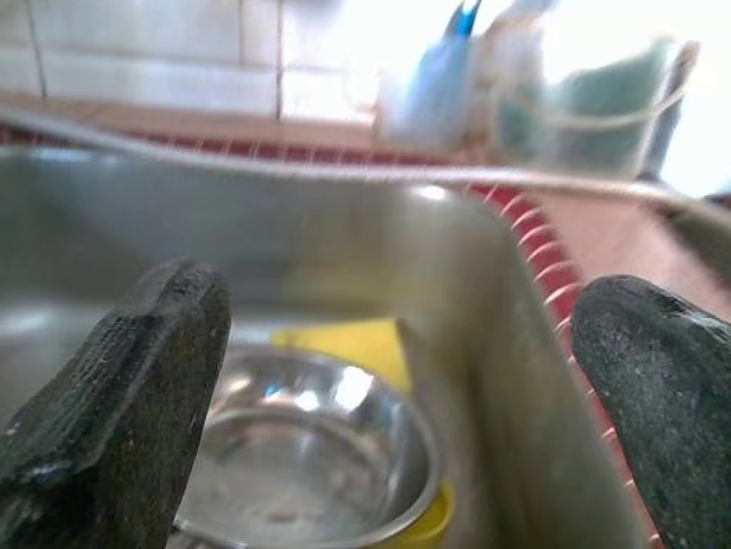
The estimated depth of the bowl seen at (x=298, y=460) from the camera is 0.297 metres.
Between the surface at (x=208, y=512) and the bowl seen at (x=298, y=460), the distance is 0.056 metres.
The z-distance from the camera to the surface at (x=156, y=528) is 0.075 metres.
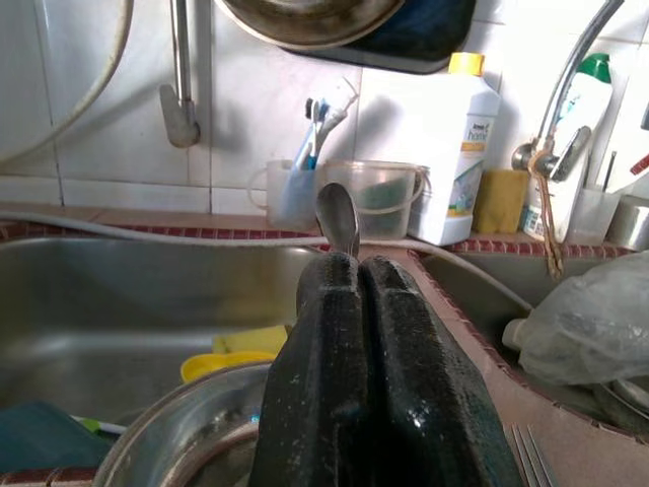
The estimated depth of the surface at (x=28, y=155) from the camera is 0.510 metres.
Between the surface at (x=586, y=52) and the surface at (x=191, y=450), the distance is 0.607 metres.
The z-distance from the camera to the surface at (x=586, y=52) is 0.510 metres.
